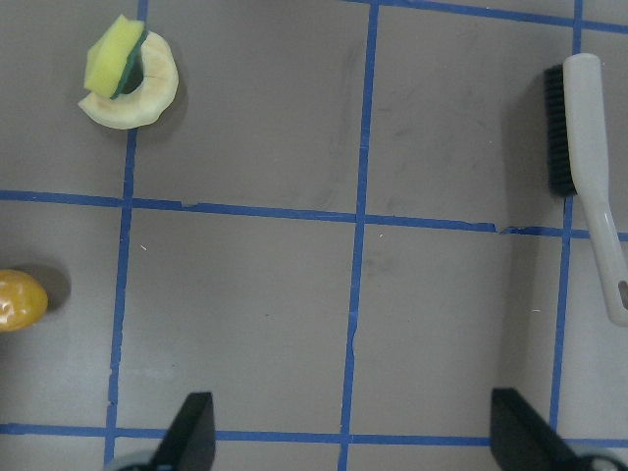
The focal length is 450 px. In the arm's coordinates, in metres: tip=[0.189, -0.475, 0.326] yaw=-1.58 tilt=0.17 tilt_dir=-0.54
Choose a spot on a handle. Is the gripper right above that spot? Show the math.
Handle: pixel (604, 240)
Spot straight below the gripper: (302, 307)
Gap right in the image ≈ 0.297 m
Gap up in the image ≈ 0.065 m
Image right, in the arm's axes = (cos(yaw), sin(yaw)) = (cos(-1.58), sin(-1.58)) = (-0.009, -1.000)
Image up, in the arm's axes = (-sin(yaw), cos(yaw)) = (1.000, -0.009)
Move = gap right · image right + gap up · image up = 0.297 · (-0.009, -1.000) + 0.065 · (1.000, -0.009) = (0.062, -0.298) m
Goal = tip + move = (0.189, -0.475) + (0.062, -0.298) = (0.251, -0.773) m
Length of the move = √(0.062² + (-0.298)²) = 0.304 m
Lined up (within 0.02 m)? 0.304 ≥ 0.02, so no
